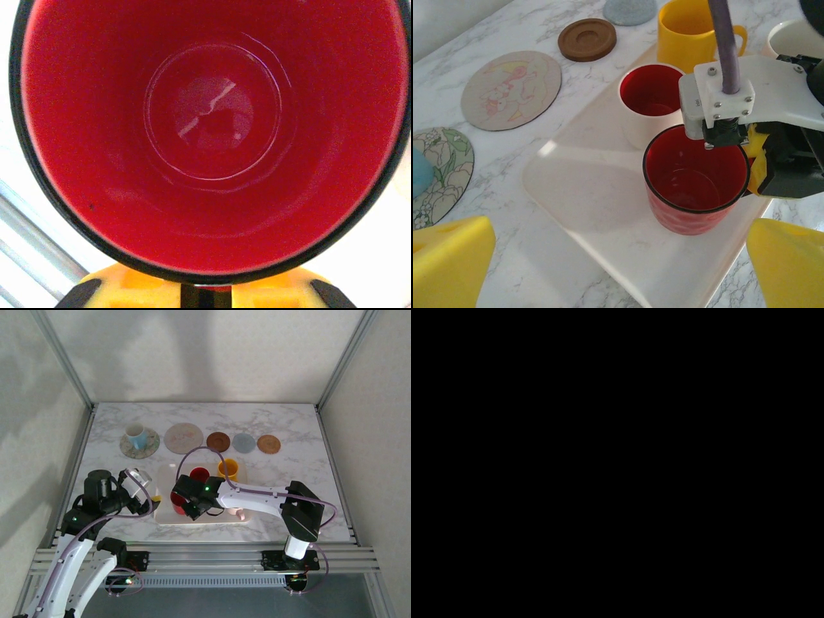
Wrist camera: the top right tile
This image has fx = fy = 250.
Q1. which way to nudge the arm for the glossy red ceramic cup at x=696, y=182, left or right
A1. right

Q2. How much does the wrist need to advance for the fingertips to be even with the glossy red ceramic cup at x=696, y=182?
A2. 16.6 centimeters

